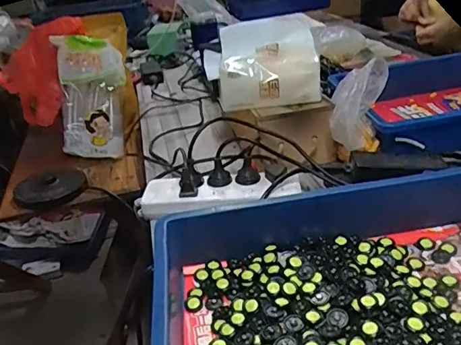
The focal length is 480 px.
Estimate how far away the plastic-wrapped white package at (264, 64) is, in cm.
72.7
